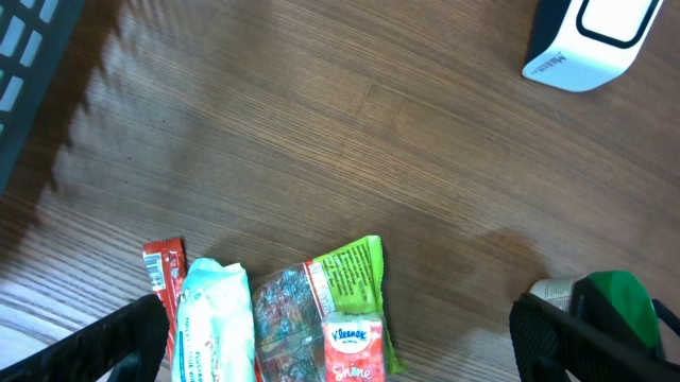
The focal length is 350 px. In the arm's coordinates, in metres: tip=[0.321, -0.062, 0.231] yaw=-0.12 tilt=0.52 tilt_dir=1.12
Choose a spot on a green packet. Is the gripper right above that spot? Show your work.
Green packet: at (332, 284)
Where the gripper would land: (294, 233)
Error right in the picture ≈ 0.033 m
Error up in the picture ≈ -0.044 m
Picture right, in the arm's axes = (cos(yaw), sin(yaw)) = (cos(-0.12), sin(-0.12)) = (0.993, -0.120)
Picture up, in the arm's axes = (-sin(yaw), cos(yaw)) = (0.120, 0.993)
Move = error right × picture right + error up × picture up = 0.033 × (0.993, -0.120) + (-0.044) × (0.120, 0.993) = (0.027, -0.048) m
New position = tip + move = (0.321, -0.062) + (0.027, -0.048) = (0.348, -0.110) m
Length of the move = √(0.027² + (-0.048)²) = 0.055 m
Lined up (within 0.02 m)? 0.055 ≥ 0.02, so no
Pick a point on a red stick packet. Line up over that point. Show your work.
Red stick packet: at (164, 253)
Where the gripper would land: (294, 233)
Error right in the picture ≈ -0.118 m
Error up in the picture ≈ -0.016 m
Picture right, in the arm's axes = (cos(yaw), sin(yaw)) = (cos(-0.12), sin(-0.12)) = (0.993, -0.120)
Picture up, in the arm's axes = (-sin(yaw), cos(yaw)) = (0.120, 0.993)
Move = error right × picture right + error up × picture up = -0.118 × (0.993, -0.120) + (-0.016) × (0.120, 0.993) = (-0.119, -0.002) m
New position = tip + move = (0.321, -0.062) + (-0.119, -0.002) = (0.202, -0.064) m
Length of the move = √((-0.119)² + (-0.002)²) = 0.119 m
Lined up before the move (within 0.02 m)? 0.119 ≥ 0.02, so no
